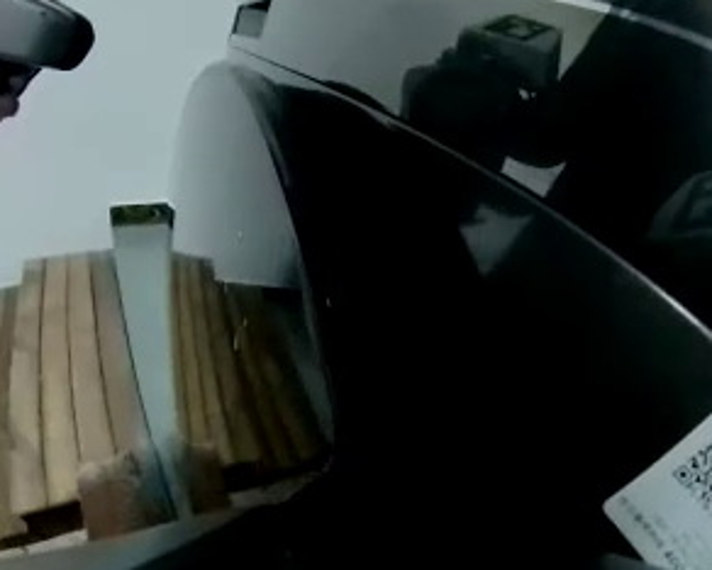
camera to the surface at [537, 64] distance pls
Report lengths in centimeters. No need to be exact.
7 cm

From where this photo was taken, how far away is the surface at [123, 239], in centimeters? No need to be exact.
129 cm

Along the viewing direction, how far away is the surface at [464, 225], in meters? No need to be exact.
0.09 m

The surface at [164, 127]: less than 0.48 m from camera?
No

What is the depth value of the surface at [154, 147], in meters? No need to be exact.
1.21 m

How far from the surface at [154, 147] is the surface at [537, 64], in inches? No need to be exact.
57 in

